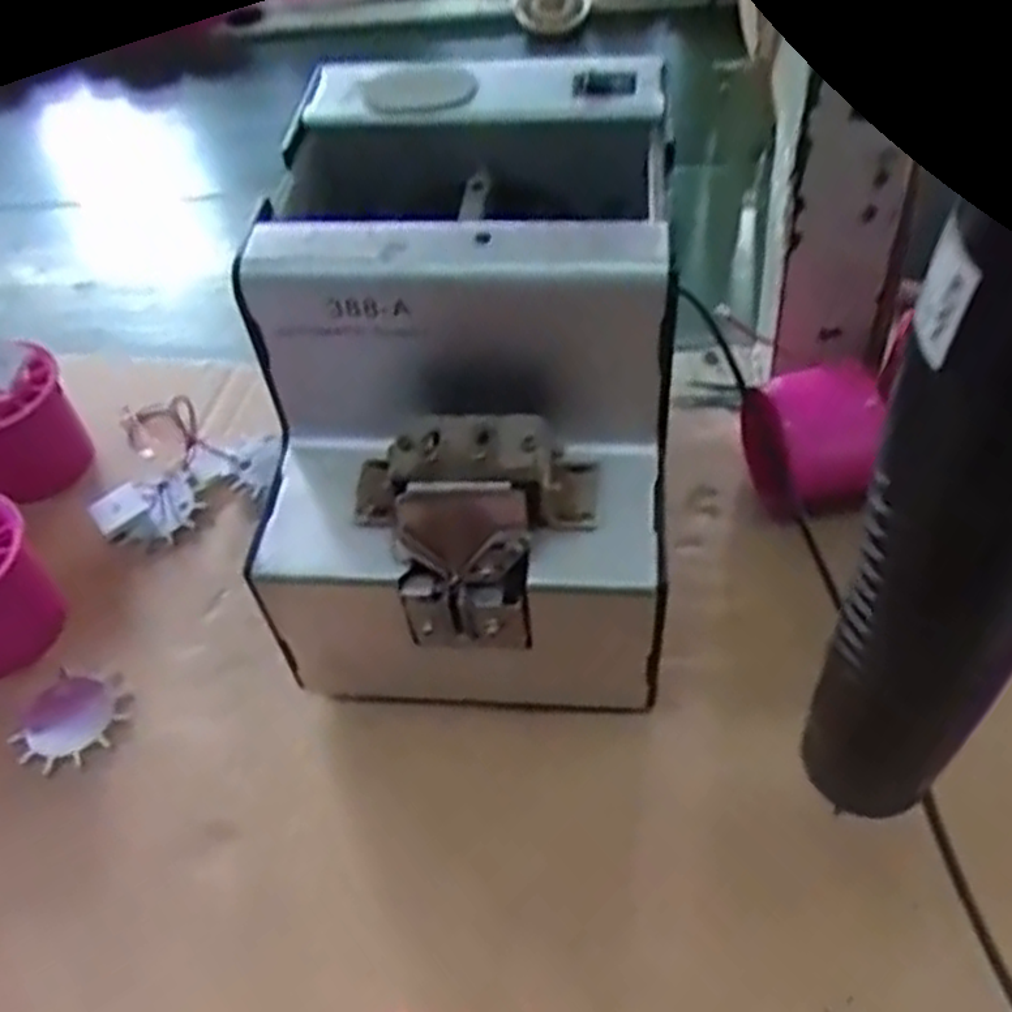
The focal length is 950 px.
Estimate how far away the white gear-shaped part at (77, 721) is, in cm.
34.7
